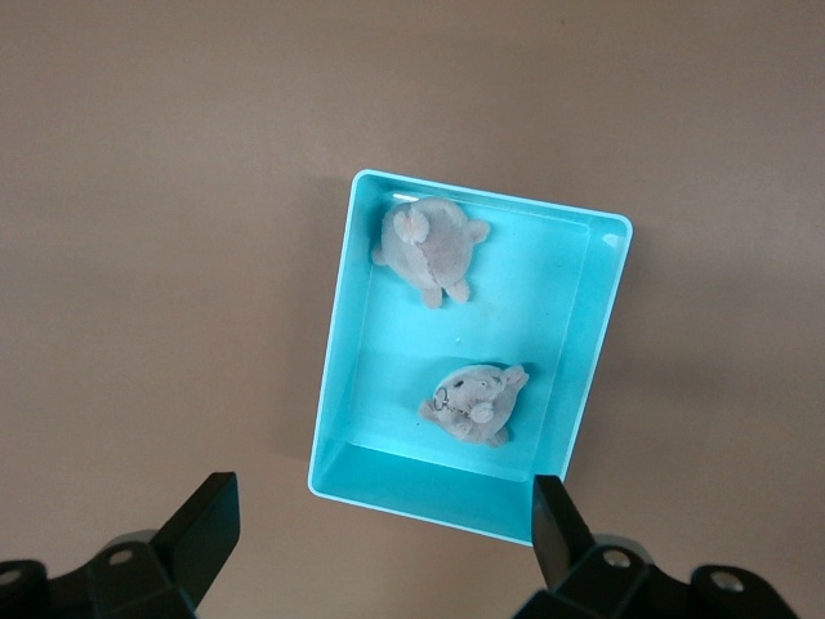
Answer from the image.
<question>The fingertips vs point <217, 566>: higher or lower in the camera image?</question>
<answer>higher</answer>
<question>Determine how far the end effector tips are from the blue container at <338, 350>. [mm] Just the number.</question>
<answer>338</answer>
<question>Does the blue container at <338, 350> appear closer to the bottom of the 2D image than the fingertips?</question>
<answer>no</answer>
